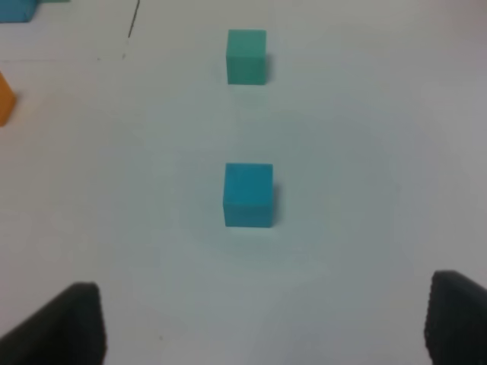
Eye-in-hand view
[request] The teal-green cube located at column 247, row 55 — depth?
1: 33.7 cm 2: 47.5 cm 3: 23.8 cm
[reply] 2: 47.5 cm
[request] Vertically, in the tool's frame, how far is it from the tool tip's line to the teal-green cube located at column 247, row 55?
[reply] Up by 1.1 cm.
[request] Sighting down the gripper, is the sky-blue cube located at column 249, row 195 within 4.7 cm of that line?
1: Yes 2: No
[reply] 2: No
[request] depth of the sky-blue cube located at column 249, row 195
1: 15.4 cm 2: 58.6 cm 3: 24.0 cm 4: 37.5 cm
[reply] 4: 37.5 cm
